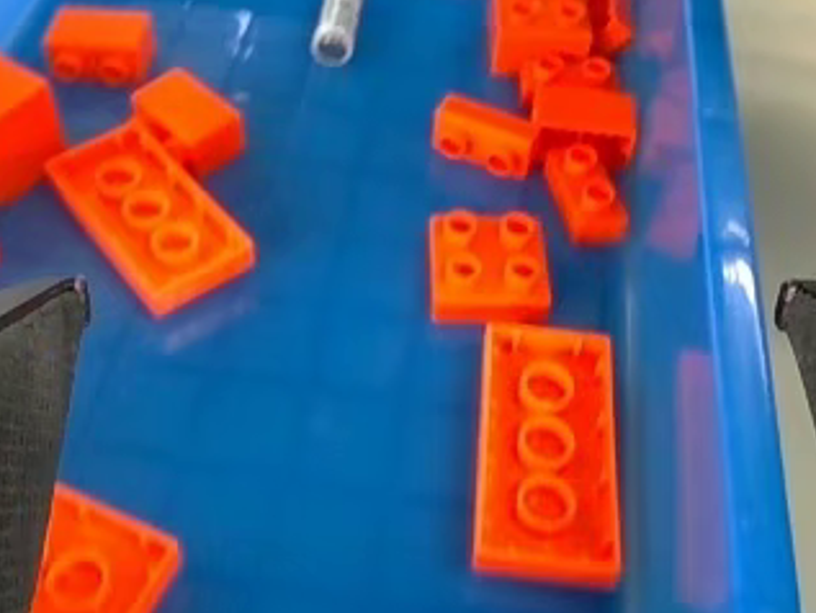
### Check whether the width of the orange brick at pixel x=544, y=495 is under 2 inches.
yep

